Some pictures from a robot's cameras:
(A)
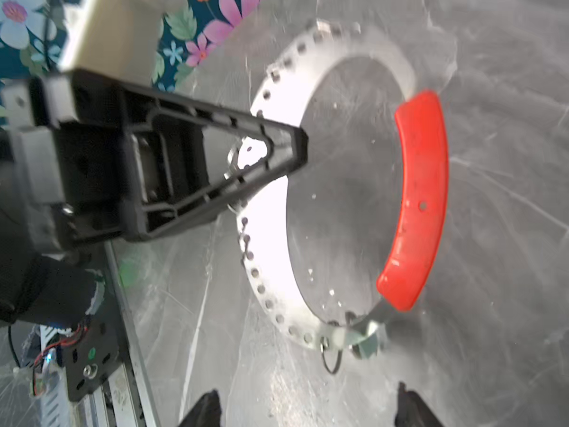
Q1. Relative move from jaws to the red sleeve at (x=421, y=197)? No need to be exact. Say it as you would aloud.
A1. Forty-six millimetres right, forty-one millimetres up, fifty-three millimetres forward

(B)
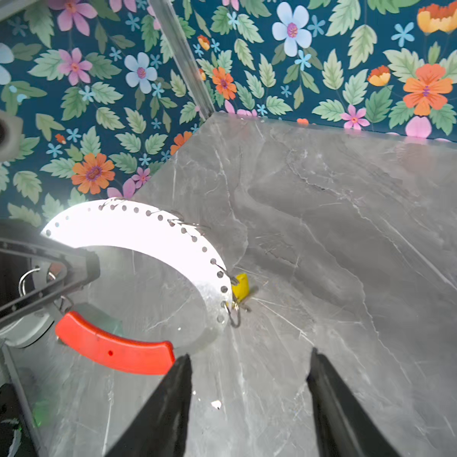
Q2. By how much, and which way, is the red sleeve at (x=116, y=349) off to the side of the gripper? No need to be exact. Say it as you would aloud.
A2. Seventy-nine millimetres left

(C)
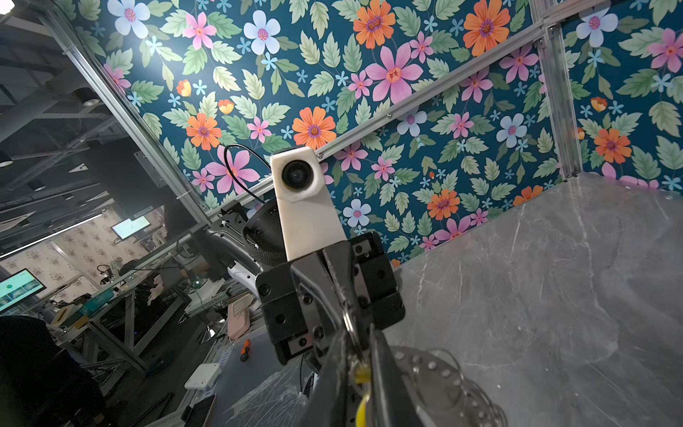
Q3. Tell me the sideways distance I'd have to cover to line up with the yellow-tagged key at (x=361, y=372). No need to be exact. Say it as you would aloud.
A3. Two millimetres right

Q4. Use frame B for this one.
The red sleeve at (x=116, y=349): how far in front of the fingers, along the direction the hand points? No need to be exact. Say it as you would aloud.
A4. Forty-five millimetres

